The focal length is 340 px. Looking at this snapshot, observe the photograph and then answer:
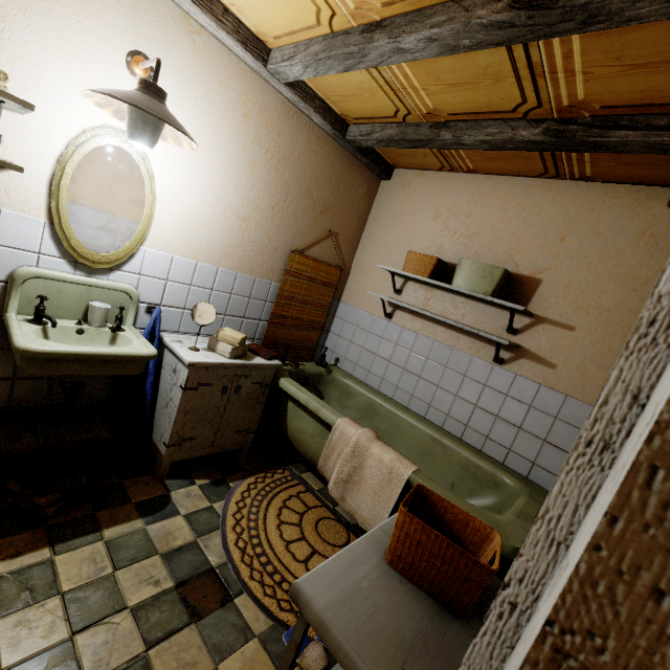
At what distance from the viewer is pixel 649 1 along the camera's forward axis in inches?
40.8

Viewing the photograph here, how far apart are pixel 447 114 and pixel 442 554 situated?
2447 millimetres

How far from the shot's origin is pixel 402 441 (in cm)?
295

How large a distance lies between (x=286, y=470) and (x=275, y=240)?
1.98 m

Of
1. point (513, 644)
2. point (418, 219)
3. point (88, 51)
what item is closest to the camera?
point (513, 644)

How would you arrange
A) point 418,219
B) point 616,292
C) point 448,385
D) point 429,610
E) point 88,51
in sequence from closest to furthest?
point 429,610 < point 88,51 < point 616,292 < point 448,385 < point 418,219

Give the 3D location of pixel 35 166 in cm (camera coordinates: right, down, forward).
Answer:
(-151, -84, 168)

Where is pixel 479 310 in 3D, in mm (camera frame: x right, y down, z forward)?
(1205, -204, 2783)

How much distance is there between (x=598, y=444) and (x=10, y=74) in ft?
8.26

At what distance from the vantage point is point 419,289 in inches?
124

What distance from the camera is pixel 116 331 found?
6.78ft

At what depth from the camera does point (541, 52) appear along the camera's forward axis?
1.49 metres

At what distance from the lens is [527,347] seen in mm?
2545

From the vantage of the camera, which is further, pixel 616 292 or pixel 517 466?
pixel 517 466

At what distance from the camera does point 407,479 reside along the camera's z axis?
1.95 meters

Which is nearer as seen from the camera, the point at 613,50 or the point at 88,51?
the point at 613,50

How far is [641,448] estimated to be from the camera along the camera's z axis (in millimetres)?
373

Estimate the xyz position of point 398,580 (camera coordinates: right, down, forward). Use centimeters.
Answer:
(20, 77, 105)

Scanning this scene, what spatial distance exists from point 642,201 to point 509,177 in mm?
896

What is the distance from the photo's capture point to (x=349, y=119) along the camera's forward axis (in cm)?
274

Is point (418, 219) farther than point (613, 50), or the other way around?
point (418, 219)

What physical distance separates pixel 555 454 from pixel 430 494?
5.45 ft

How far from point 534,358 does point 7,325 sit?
10.6 ft
